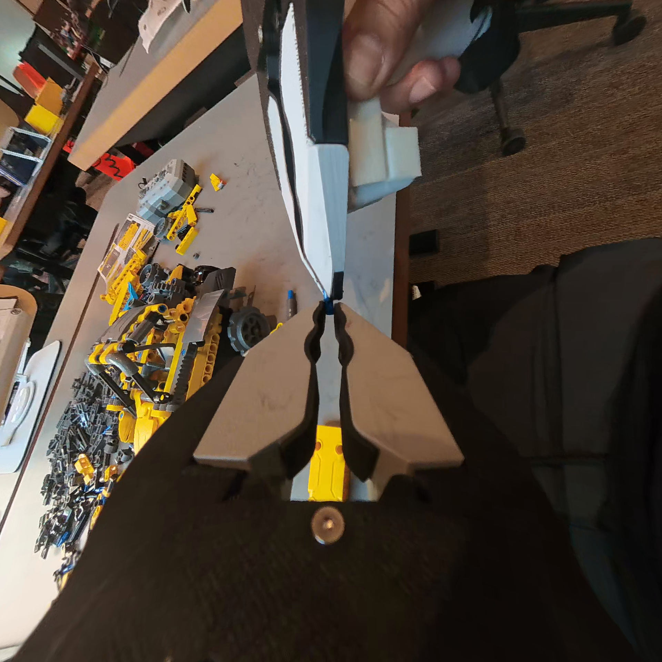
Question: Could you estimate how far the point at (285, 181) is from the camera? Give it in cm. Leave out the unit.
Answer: 14.1

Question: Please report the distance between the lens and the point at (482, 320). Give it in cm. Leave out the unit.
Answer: 26.4

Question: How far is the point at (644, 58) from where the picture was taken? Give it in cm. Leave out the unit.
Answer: 76.4

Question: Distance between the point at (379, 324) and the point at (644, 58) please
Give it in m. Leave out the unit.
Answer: 1.256

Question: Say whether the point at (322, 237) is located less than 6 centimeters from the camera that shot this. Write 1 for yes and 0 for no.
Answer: 0

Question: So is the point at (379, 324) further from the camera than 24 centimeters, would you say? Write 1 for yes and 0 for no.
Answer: 0

